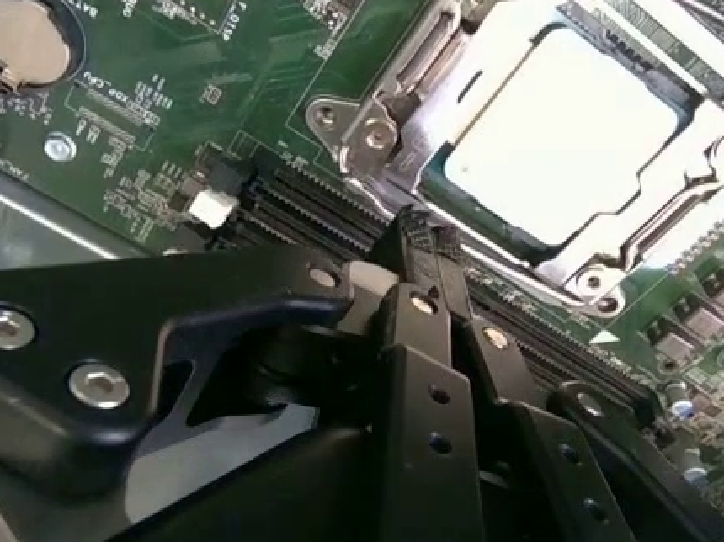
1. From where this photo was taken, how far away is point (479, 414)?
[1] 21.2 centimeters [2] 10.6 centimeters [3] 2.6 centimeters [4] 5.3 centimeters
2
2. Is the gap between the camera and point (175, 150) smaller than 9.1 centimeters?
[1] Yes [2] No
2
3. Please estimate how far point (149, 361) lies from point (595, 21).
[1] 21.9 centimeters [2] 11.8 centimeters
2
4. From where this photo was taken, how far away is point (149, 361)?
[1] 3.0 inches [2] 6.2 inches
1
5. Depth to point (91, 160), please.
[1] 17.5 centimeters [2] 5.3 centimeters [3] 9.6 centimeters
1
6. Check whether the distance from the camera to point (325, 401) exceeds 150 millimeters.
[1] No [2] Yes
1
